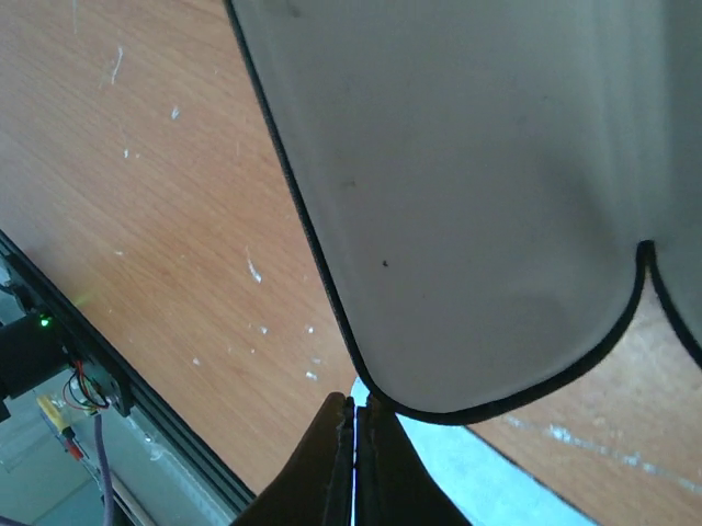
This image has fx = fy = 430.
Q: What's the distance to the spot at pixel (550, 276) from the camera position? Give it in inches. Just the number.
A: 3.6
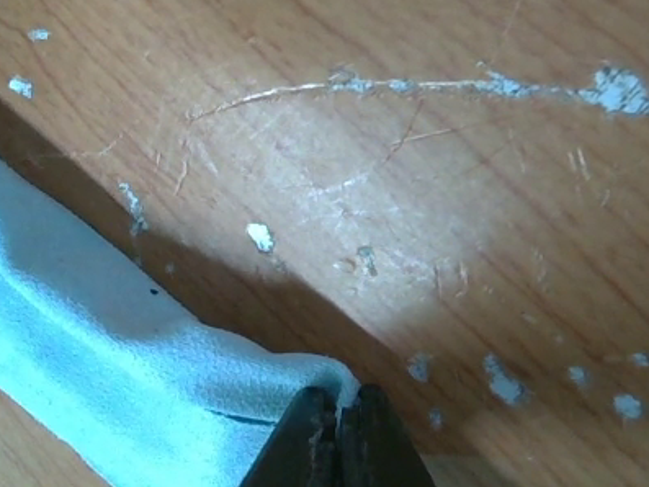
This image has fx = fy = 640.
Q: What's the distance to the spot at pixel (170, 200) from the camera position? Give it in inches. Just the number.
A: 4.2
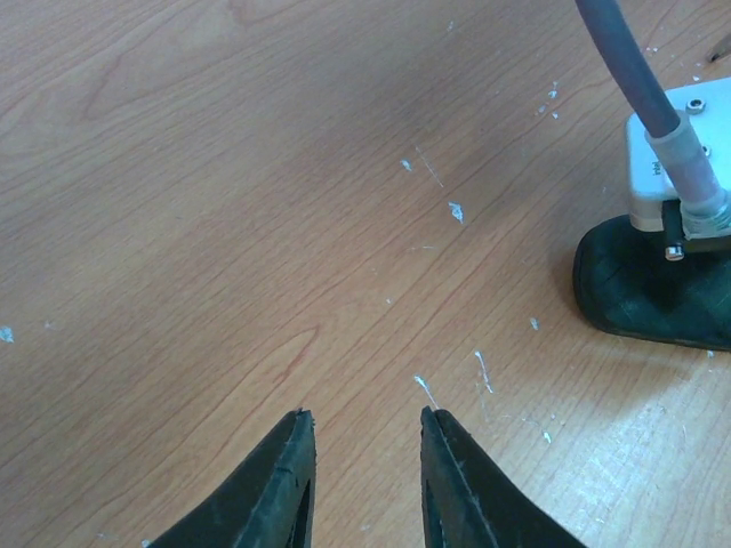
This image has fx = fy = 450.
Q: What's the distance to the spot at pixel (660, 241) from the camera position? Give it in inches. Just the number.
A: 8.2
